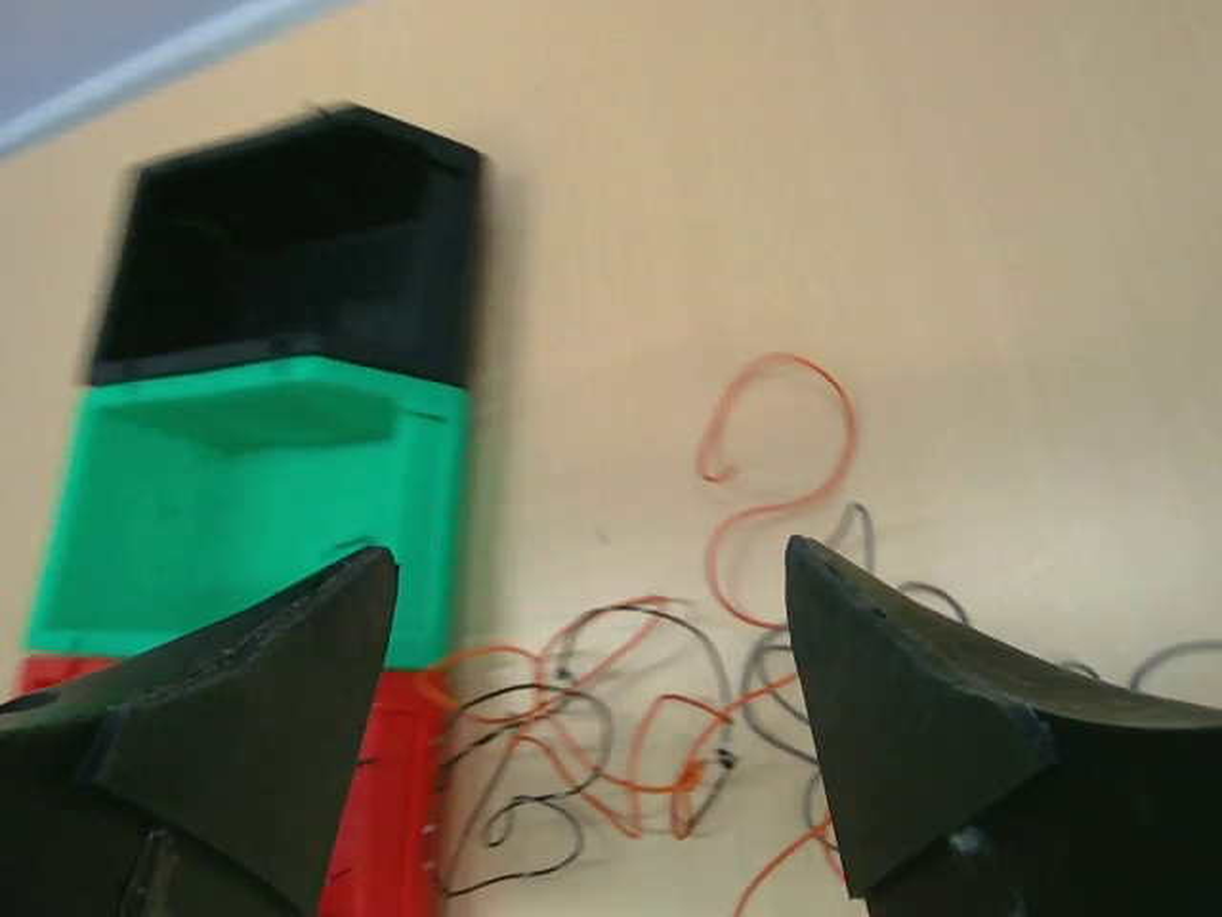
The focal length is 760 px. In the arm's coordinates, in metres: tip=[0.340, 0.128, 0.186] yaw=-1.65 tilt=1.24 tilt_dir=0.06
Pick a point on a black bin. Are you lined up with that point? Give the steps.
Black bin: at (316, 234)
Going straight down, the gripper lands at: (763, 643)
Gap right in the image ~ -0.219 m
Gap up in the image ~ 0.224 m
Image right, in the arm's axes = (cos(yaw), sin(yaw)) = (cos(-1.65), sin(-1.65)) = (-0.079, -0.997)
Image up, in the arm's axes = (-sin(yaw), cos(yaw)) = (0.997, -0.079)
Move = gap right * image right + gap up * image up = -0.219 * (-0.079, -0.997) + 0.224 * (0.997, -0.079) = (0.241, 0.201) m
New position = tip + move = (0.340, 0.128) + (0.241, 0.201) = (0.581, 0.329) m
Distance to move = sqrt(0.241**2 + 0.201**2) = 0.314 m
Lined up (within 0.02 m)? 0.314 >= 0.02, so no
